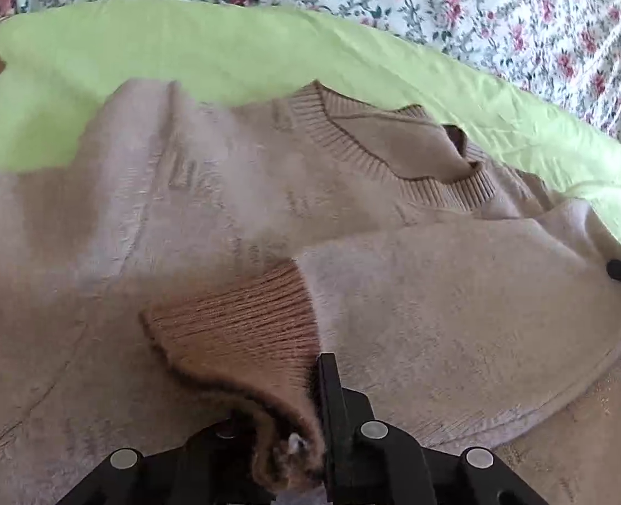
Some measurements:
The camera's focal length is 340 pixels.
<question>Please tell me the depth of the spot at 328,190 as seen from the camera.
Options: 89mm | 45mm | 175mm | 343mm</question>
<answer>175mm</answer>
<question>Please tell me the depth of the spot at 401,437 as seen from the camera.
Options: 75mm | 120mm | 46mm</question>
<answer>75mm</answer>
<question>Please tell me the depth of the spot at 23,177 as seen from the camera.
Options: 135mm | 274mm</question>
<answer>135mm</answer>
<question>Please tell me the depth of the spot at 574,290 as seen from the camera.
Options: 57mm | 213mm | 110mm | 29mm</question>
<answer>213mm</answer>
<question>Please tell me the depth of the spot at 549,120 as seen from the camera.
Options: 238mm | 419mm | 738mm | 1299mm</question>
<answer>419mm</answer>
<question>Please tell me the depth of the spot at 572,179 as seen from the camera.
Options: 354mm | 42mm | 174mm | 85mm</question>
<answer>354mm</answer>
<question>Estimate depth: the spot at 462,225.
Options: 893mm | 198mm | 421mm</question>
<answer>198mm</answer>
